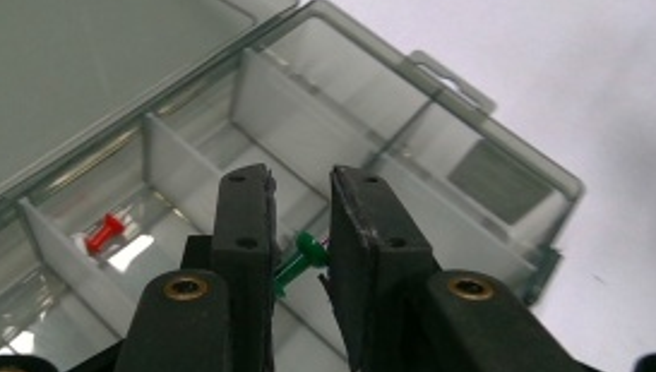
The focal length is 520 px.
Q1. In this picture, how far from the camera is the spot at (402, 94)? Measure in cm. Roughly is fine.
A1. About 22 centimeters from the camera.

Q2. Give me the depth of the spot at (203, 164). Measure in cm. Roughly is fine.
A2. The depth is 16 centimeters.

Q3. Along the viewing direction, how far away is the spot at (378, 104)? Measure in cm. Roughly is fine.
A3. That's 24 centimeters.

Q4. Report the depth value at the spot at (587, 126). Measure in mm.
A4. That's 296 millimeters.

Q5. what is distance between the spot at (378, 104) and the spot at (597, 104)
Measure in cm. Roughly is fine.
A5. About 15 centimeters apart.

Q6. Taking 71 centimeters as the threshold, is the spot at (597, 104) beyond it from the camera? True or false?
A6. false

